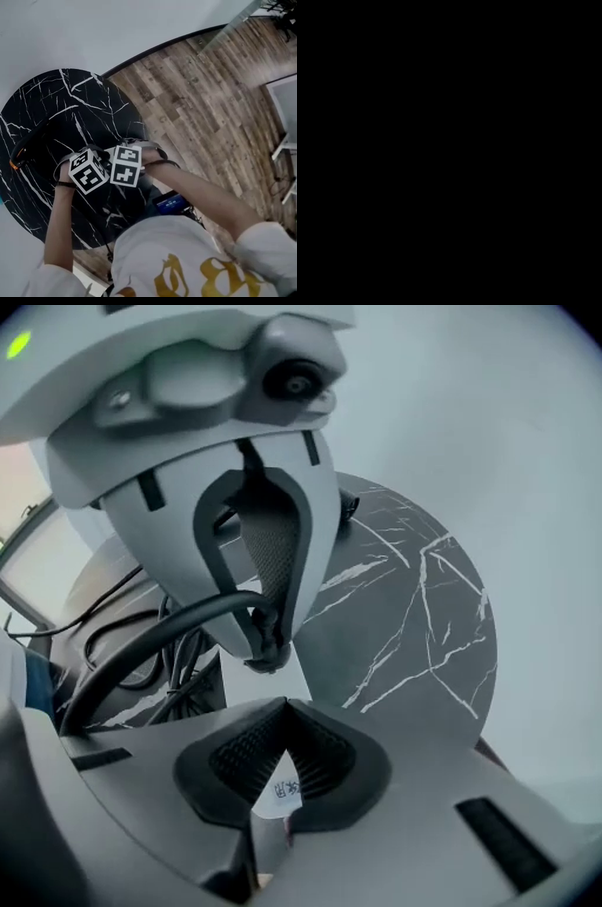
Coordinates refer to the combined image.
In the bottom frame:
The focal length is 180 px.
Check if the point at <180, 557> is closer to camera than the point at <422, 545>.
Yes.
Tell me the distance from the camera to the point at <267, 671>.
11.6 centimeters.
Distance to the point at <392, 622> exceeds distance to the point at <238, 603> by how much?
8.9 centimeters.
